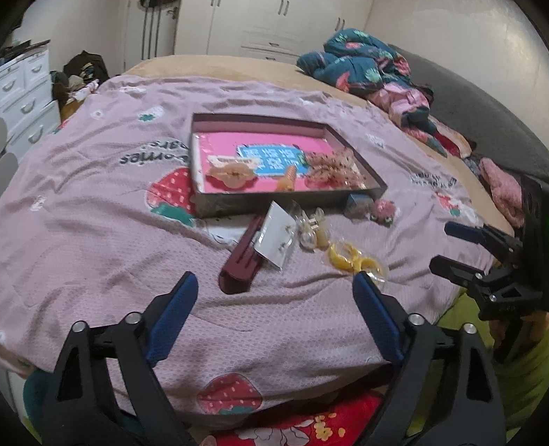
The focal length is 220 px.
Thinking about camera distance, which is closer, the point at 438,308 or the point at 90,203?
the point at 90,203

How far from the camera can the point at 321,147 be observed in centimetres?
43.7

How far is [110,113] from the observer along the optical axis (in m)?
0.334

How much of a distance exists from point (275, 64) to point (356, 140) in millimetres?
1290

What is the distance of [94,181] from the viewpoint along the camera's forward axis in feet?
0.742

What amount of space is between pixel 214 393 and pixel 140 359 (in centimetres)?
12.8

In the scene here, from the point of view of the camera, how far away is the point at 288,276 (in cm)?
21.5

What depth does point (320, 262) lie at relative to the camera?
0.235 meters

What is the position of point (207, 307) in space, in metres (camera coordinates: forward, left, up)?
(0.172, 0.058, -0.074)

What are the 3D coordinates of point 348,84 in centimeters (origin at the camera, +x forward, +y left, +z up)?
(105.6, -45.4, 83.9)

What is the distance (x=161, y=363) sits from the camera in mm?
126

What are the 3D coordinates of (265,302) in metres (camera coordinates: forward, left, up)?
(0.189, 0.008, -0.074)

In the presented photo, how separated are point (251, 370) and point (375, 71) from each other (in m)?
1.440

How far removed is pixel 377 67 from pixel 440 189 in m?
1.002

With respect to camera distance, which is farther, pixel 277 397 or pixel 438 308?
pixel 438 308

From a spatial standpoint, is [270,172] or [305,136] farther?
[305,136]

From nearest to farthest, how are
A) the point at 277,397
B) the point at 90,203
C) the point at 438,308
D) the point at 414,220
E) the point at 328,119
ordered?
the point at 277,397 < the point at 90,203 < the point at 438,308 < the point at 414,220 < the point at 328,119

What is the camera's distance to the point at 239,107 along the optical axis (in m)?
0.460

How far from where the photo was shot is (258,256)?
215 mm

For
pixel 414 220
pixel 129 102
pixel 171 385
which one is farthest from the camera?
pixel 129 102

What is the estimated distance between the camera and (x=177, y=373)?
0.406 ft

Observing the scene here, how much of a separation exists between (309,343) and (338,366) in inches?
1.56

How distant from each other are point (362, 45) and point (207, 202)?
1559mm
